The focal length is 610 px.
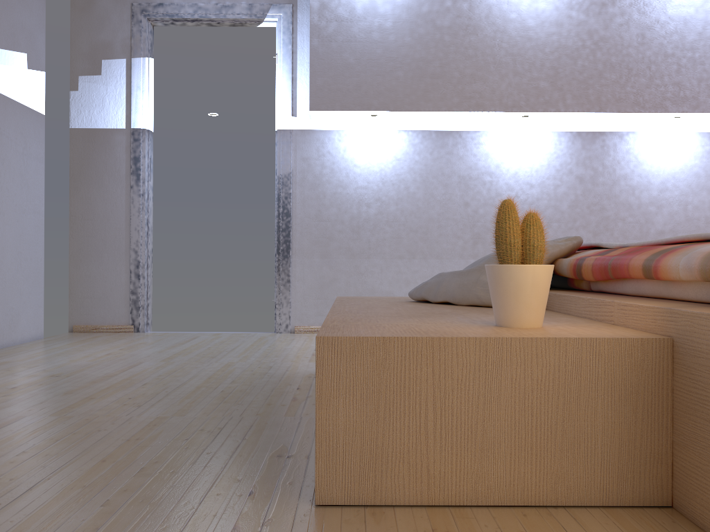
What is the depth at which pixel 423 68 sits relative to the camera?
373 cm

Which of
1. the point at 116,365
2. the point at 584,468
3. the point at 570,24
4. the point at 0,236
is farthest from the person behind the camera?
the point at 570,24

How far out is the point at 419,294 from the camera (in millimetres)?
2162

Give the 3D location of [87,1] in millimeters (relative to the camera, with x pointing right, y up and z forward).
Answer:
(-1718, 1701, 3943)

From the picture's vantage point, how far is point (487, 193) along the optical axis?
13.0 ft

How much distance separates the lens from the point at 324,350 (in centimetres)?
110

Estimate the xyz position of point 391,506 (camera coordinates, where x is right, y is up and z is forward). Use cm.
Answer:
(7, -43, 111)

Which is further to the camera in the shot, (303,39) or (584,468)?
(303,39)

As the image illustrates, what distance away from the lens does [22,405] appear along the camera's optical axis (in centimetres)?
189

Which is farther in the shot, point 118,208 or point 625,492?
point 118,208

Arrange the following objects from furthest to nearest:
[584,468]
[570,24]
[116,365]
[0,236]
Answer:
[570,24] > [0,236] > [116,365] > [584,468]

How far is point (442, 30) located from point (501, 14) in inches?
14.8

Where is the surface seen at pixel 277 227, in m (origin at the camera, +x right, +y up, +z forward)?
(-0.50, 0.25, 3.94)

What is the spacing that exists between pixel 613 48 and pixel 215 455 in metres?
3.48

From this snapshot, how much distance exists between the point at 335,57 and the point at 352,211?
3.11 feet

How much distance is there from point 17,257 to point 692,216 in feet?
13.3

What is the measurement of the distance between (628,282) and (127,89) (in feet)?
11.2

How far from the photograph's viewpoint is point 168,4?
3934 mm

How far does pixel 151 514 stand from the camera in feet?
3.49

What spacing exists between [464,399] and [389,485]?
0.21 metres

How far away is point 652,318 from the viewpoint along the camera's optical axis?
3.87 ft

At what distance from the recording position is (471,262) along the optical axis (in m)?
3.95

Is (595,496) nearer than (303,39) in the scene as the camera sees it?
Yes
